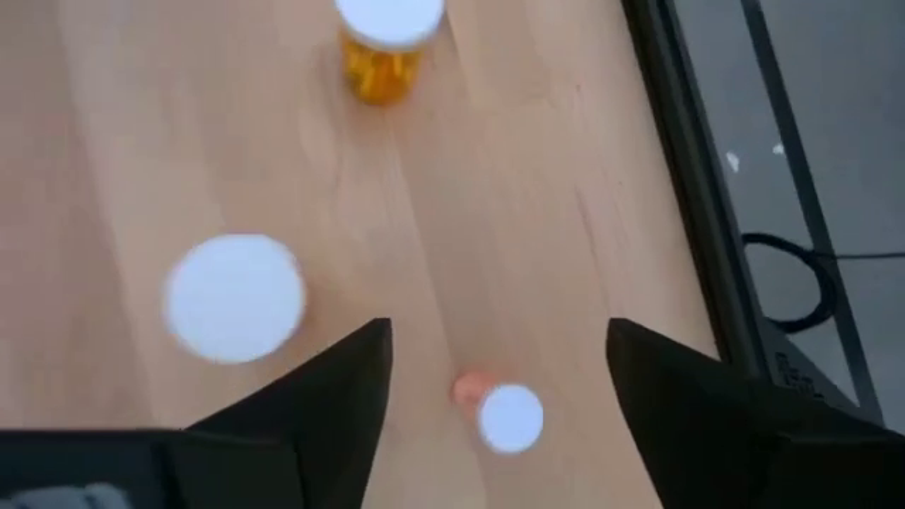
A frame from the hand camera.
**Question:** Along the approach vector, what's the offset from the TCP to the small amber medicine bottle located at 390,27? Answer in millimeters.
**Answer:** ~105 millimeters.

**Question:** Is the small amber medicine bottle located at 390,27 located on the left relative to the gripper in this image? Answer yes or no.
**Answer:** Yes.

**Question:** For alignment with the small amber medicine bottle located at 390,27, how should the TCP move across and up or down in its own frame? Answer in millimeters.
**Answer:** Left 36 millimeters; up 77 millimeters.

